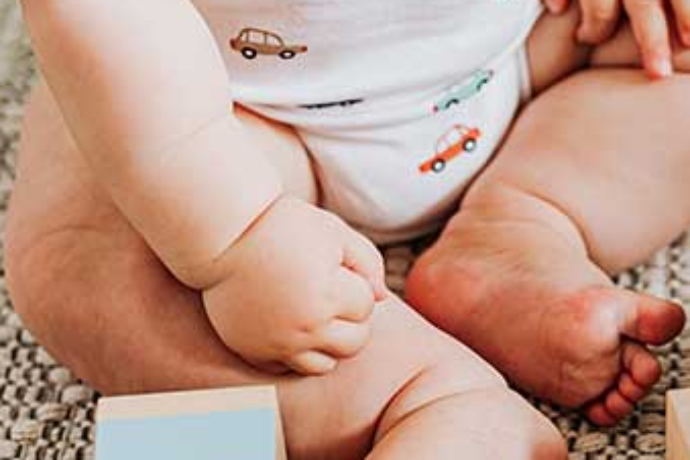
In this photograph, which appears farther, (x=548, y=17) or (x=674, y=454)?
(x=548, y=17)

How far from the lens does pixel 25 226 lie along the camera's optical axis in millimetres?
946

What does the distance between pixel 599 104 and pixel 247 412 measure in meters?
0.28

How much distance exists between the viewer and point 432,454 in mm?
804

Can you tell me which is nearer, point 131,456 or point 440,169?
point 131,456

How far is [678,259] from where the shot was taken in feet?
3.21

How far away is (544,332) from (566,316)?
0.05ft

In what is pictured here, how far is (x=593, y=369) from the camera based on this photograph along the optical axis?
876 mm

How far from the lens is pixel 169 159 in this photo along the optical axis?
0.81m

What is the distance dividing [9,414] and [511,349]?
24 cm

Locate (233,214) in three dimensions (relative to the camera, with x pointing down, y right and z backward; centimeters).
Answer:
(-1, -5, -82)

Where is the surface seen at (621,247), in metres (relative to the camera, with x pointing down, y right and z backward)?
(0.01, 0.14, -0.96)

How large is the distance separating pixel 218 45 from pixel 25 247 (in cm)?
13

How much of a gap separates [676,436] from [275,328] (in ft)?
0.58

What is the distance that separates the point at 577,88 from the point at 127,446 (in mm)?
331

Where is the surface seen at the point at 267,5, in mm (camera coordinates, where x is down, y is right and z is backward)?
(-102, -35, -892)

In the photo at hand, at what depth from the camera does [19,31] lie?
119 centimetres

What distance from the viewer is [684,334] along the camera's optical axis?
3.06 feet

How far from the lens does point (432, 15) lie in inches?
36.2

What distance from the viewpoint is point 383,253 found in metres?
1.00

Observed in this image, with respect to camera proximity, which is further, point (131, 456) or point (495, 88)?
point (495, 88)
